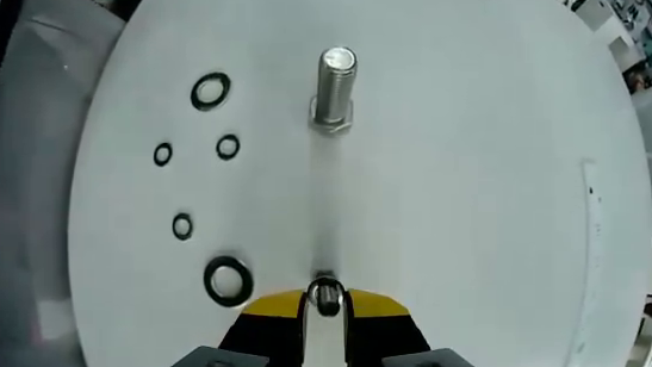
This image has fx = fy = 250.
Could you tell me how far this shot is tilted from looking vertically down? 11 degrees
